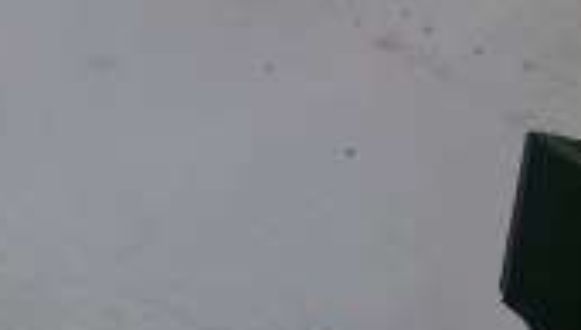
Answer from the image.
> Is pixel (290, 56) located more distant from the camera compared to pixel (86, 233)?
yes
> How far away does pixel (389, 147) sit from the point where this was shot? Use centimeters.
18.9 centimetres
> How far would I have to move to get from pixel (188, 103) to pixel (389, 147) in a straight line? Use centimeters.
5.2 centimetres
> Which of these two is further from the camera: pixel (157, 158), pixel (205, 66)?
pixel (205, 66)
> For this image, determine the depth of pixel (168, 25). Use centimeters.
21.8 centimetres
